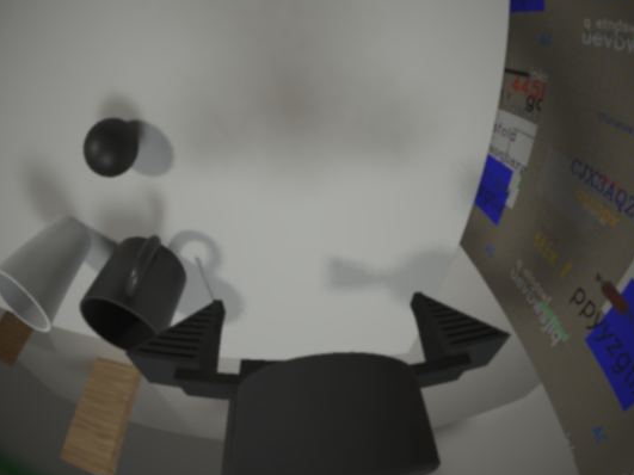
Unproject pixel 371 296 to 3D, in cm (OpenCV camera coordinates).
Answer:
(5.6, 6.1, 28.4)

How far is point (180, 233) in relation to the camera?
22.4 centimetres

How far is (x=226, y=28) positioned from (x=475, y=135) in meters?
0.196

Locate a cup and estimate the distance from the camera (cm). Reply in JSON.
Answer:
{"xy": [43, 271], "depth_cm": 15.0}

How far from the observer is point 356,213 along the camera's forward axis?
0.733 feet

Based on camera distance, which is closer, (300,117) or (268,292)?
(300,117)

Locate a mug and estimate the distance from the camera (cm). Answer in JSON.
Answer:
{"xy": [143, 302], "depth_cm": 18.2}

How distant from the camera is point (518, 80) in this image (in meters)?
0.343

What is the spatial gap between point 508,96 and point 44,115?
2.103 feet

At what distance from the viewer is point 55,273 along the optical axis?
16.2 centimetres

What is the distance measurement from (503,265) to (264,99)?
1.595 ft

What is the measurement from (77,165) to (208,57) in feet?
0.496

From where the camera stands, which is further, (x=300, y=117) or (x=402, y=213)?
(x=402, y=213)

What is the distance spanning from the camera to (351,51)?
0.498 feet

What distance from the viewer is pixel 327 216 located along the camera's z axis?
0.224 meters

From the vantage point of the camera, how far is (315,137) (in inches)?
7.30

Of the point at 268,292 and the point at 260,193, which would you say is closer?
the point at 260,193

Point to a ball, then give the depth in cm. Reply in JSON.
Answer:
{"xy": [111, 147], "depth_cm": 13.8}

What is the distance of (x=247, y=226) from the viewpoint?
22.4 cm

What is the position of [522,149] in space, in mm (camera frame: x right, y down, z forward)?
(346, -140, 371)
